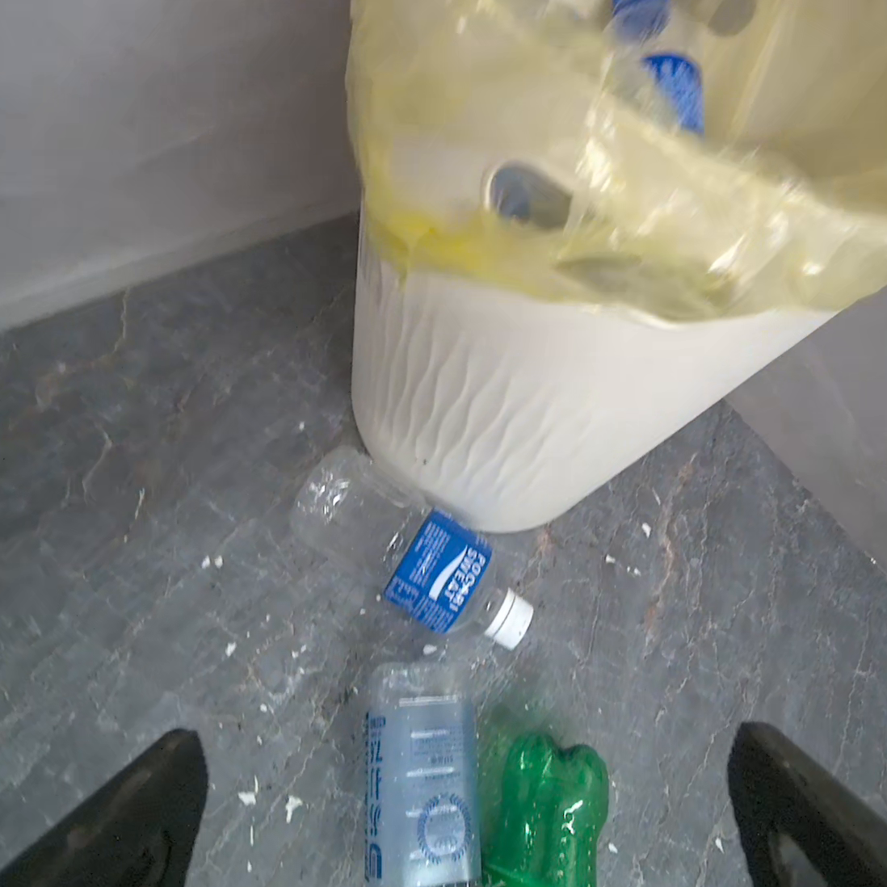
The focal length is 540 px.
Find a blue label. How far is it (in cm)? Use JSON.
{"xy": [441, 568], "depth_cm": 32.3}
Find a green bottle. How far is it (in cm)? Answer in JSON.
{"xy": [538, 860], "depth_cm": 27.9}
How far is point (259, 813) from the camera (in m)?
0.298
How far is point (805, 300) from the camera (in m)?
0.182
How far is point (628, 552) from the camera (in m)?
0.439
